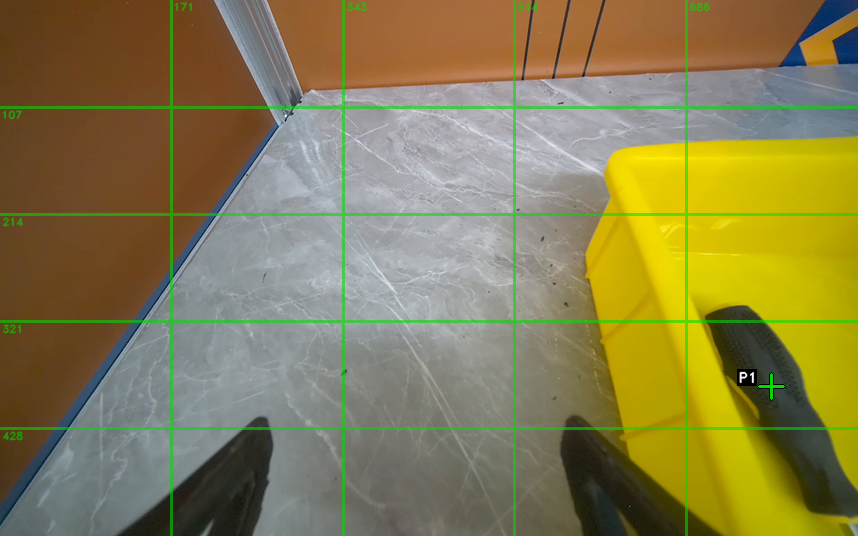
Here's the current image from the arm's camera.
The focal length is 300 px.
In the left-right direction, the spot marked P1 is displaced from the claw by 0.159 m to the right.
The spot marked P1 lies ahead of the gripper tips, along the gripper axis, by 0.034 m.
